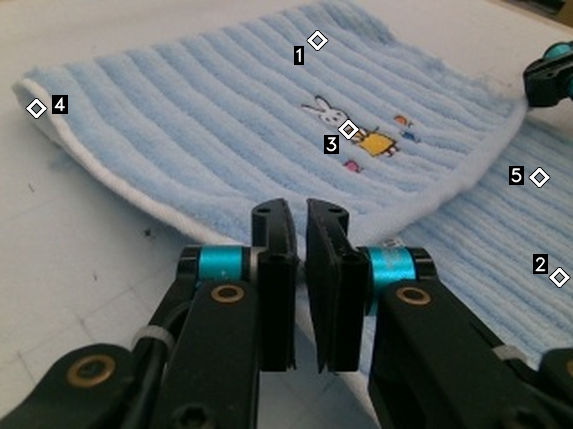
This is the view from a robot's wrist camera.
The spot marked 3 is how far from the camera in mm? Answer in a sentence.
The spot marked 3 is at a depth of 224 millimetres.
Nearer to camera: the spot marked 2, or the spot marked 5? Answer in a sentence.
Looking at the spot marked 2 and the spot marked 5, what sits nearer the lens is the spot marked 2.
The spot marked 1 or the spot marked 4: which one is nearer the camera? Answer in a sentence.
Looking at the spot marked 1 and the spot marked 4, what sits nearer the lens is the spot marked 4.
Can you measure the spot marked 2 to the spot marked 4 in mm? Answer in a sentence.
The segment joining the spot marked 2 and the spot marked 4 has a length of 259 millimetres.
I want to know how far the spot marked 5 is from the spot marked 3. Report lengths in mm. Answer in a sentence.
As the crow flies, the spot marked 5 to the spot marked 3 is 118 millimetres.
